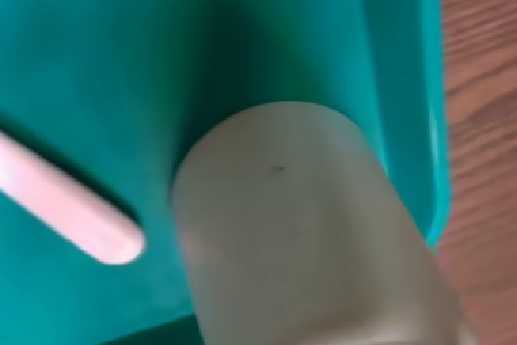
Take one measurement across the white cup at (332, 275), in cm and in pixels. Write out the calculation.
Real size ≈ 5.9 cm
Edges: (198, 322), (424, 244)
Apparent size = √((424 - 198)² + (322 - 244)²) = 239 px
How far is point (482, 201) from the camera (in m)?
0.178
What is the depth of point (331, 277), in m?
0.094
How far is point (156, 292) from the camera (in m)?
0.187
